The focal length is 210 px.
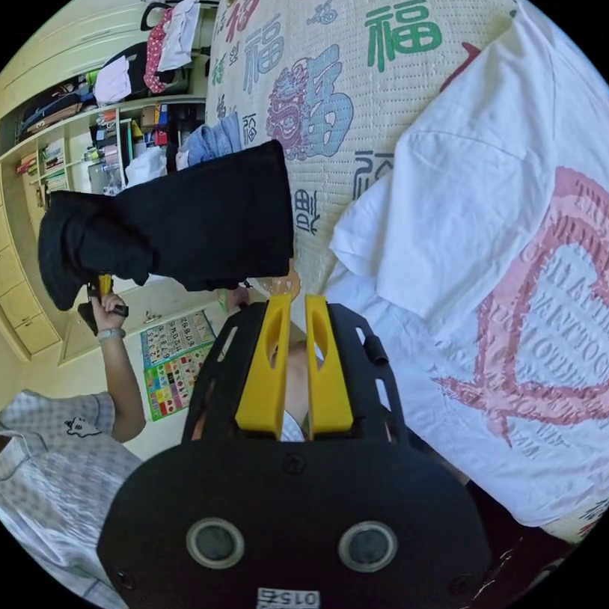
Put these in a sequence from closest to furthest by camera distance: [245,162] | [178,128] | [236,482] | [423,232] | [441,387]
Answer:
1. [236,482]
2. [423,232]
3. [441,387]
4. [245,162]
5. [178,128]

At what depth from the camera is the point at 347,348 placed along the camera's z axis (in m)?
0.084

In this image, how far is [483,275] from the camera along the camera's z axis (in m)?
0.130

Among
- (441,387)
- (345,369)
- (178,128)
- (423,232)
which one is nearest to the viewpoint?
(345,369)

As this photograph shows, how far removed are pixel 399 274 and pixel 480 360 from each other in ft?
0.393

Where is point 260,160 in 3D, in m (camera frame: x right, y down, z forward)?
(-0.063, -0.212, 0.266)

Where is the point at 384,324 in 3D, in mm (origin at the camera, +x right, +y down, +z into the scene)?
(89, 22, 224)

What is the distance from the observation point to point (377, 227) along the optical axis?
0.608 feet

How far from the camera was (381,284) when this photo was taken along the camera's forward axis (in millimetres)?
206

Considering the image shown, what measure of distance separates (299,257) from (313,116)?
21.4 centimetres

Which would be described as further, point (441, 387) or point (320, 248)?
point (320, 248)

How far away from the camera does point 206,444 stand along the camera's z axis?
4.7 centimetres

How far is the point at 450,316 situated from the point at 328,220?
189mm

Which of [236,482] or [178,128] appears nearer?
[236,482]

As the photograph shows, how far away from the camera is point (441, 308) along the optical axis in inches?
6.56

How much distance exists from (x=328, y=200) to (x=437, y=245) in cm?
15.3

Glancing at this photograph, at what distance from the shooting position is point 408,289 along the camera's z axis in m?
0.188

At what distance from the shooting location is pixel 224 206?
0.974 ft

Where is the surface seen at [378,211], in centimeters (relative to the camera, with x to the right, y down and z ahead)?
(6.8, -8.5, 17.8)

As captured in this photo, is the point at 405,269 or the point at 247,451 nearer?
the point at 247,451

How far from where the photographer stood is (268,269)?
0.370 metres

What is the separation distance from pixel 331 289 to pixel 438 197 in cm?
16.6

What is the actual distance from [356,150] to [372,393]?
0.237 meters
